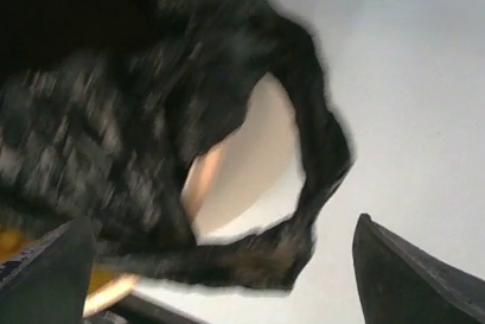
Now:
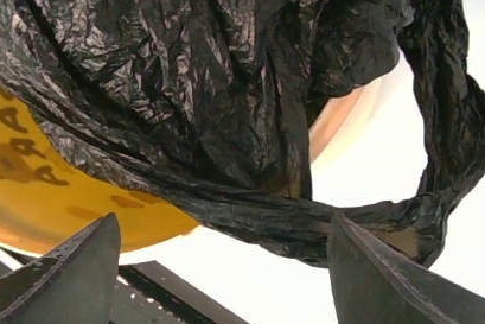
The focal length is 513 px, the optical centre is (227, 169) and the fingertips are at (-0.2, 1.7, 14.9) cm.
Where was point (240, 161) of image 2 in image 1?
[133, 225]
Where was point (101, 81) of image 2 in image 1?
[19, 187]
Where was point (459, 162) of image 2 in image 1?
[326, 176]
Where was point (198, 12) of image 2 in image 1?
[75, 123]
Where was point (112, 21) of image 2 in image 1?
[16, 140]
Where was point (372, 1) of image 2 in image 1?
[202, 89]
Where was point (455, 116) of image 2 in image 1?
[321, 141]
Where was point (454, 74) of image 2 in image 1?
[316, 107]
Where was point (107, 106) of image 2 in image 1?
[27, 203]
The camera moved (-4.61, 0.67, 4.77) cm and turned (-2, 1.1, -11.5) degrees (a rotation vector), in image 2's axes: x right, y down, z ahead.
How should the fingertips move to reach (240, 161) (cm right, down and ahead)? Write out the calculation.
In image 1: (133, 225)
Lens distortion: small
Without the rotation = (133, 225) rotated by (2, -1.1, 11.5) degrees = (116, 186)
Disparity in x = 116 − 240 = -124 px
Pixels from centre = 116 − 227 = -111 px
Depth = (focal length × move right − pixels from centre × move ahead) ÷ disparity = (513 × (-4.61) − (-111) × 4.77) ÷ (-124) = (-2364.93 − (-529.47)) ÷ (-124) = -1835.46 ÷ (-124) = 14.8 cm
Right of the camera = (x − centre x) × depth ÷ focal length = (240 − 227) × 14.8 ÷ 513 = 0.4 cm
Down from the camera = (y − centre y) × depth ÷ focal length = (161 − 169) × 14.8 ÷ 513 = -0.2 cm
Offset = (right, down, depth) − fingertips = (0.4, -0.2, 14.8) − (-0.2, 1.7, 14.9) = (0.6, -1.9, -0.1) cm
Between the fingers? maybe
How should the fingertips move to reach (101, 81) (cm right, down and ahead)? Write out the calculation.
In image 1: (19, 187)
Lens distortion: small
Without the rotation = (19, 187) rotated by (2, -1.1, 11.5) degrees = (10, 126)
Disparity in x = 10 − 101 = -91 px
Pixels from centre = 10 − 227 = -217 px
Depth = (focal length × move right − pixels from centre × move ahead) ÷ disparity = (513 × (-4.61) − (-217) × 4.77) ÷ (-91) = (-2364.93 − (-1035.09)) ÷ (-91) = -1329.84 ÷ (-91) = 14.6 cm
Right of the camera = (x − centre x) × depth ÷ focal length = (101 − 227) × 14.6 ÷ 513 = -3.6 cm
Down from the camera = (y − centre y) × depth ÷ focal length = (81 − 169) × 14.6 ÷ 513 = -2.5 cm
Offset = (right, down, depth) − fingertips = (-3.6, -2.5, 14.6) − (-0.2, 1.7, 14.9) = (-3.4, -4.2, -0.3) cm
Between the fingers? no
